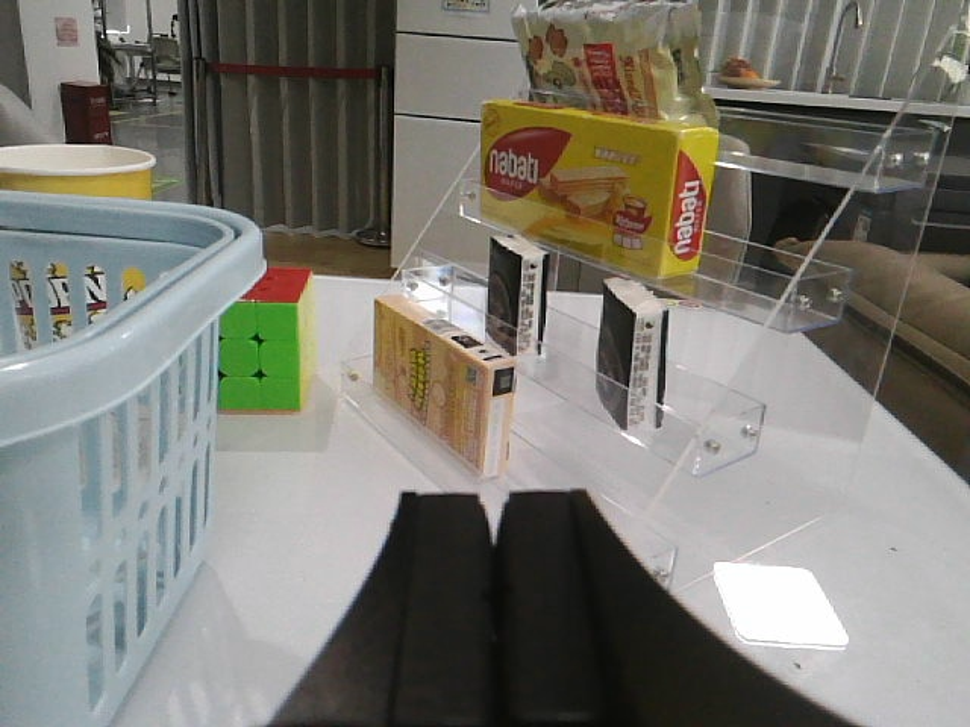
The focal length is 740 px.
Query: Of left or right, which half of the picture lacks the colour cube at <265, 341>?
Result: right
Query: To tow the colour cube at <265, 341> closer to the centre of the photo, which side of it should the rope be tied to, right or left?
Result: right
